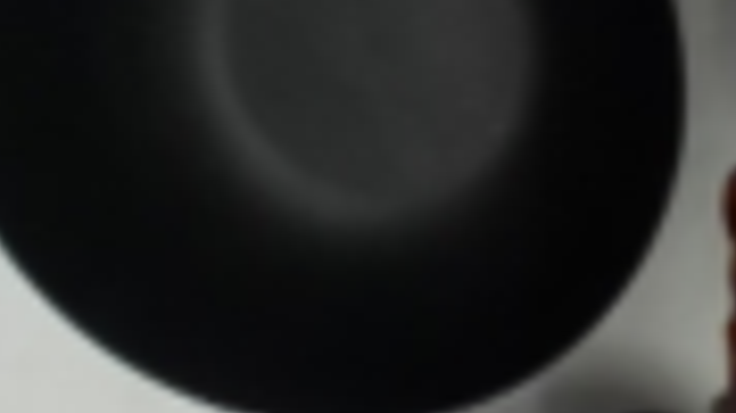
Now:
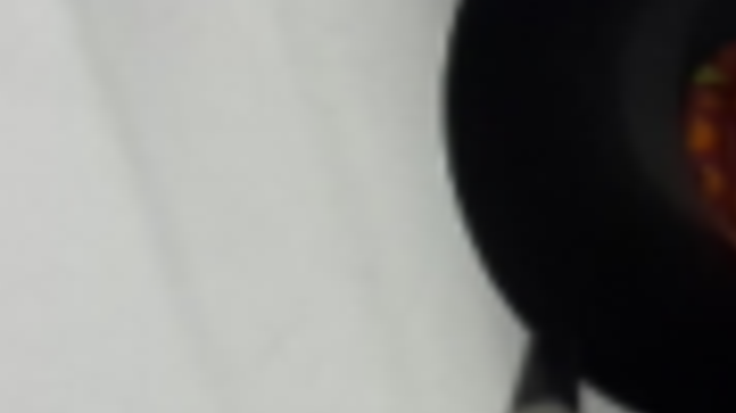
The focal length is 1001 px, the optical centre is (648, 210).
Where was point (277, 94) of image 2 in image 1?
out of view
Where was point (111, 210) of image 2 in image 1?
out of view
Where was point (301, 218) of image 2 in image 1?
out of view
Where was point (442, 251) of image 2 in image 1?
hidden
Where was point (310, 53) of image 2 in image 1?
out of view
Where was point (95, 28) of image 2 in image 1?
out of view
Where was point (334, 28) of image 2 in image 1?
out of view
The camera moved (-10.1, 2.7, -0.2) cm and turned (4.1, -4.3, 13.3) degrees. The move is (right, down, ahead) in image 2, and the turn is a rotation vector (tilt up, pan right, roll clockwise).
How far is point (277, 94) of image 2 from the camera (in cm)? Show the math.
Same point in image 1: out of view, so can't triangulate
Estimated depth ≈ 30.3 cm
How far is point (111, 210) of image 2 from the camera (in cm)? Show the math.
Same point in image 1: out of view, so can't triangulate
Estimated depth ≈ 31.2 cm
